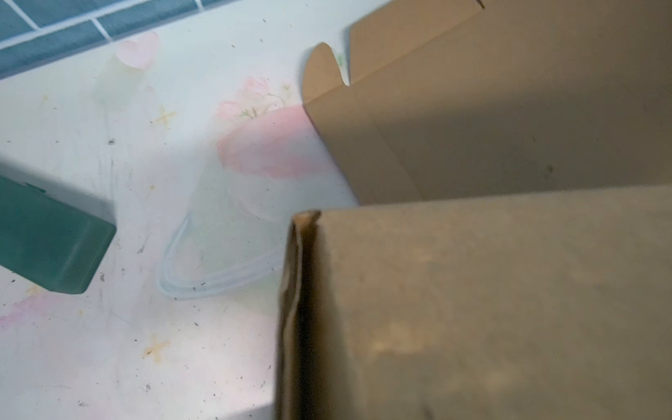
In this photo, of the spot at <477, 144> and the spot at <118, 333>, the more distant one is the spot at <477, 144>.
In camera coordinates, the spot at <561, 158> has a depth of 0.279 metres.
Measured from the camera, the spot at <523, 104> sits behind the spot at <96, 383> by 0.094 metres.
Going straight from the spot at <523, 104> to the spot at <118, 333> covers 0.424 metres.
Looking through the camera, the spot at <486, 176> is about 0.271 metres away.
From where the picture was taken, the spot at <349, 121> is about 0.287 metres away.
